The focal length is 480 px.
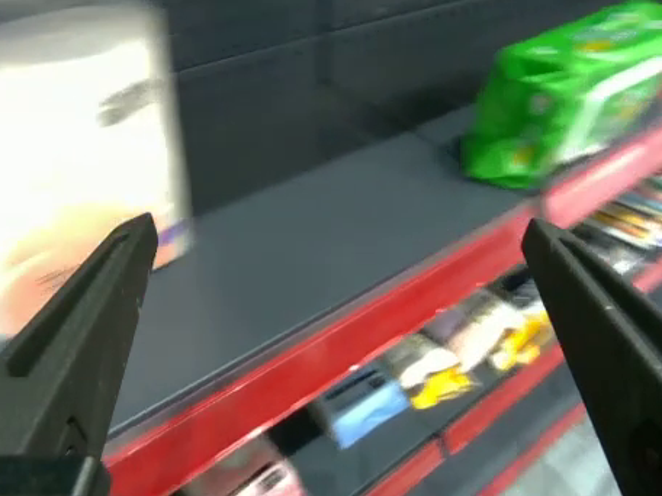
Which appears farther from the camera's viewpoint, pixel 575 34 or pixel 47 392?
pixel 575 34

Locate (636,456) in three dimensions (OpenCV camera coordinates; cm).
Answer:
(5.4, 3.7, 8.7)

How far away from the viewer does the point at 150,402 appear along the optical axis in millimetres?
268

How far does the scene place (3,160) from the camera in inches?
9.49

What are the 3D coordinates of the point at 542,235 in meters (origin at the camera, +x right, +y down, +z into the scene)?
(0.053, -0.003, 0.122)

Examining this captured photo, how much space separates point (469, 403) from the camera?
73.1cm

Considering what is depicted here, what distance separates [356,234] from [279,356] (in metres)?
0.12

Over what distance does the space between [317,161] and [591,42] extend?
0.792ft

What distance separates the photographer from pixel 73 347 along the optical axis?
0.270ft

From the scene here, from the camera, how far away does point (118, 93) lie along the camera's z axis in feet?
0.84

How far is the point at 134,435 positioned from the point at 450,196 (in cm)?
29.8

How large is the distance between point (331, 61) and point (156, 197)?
386 mm

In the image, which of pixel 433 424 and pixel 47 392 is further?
pixel 433 424

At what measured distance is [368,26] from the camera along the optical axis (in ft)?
2.05

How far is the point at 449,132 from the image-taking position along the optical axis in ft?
1.61

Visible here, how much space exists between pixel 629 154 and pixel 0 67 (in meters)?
0.51

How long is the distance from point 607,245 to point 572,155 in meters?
0.63

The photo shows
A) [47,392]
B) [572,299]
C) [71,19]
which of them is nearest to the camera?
[47,392]

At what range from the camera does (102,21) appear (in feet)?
0.80

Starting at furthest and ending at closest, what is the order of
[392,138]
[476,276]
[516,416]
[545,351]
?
[516,416] → [545,351] → [392,138] → [476,276]

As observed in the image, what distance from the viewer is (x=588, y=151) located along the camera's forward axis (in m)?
0.43

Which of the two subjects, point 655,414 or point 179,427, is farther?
point 179,427

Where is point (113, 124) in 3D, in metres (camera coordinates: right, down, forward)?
(-0.123, -0.070, 0.264)
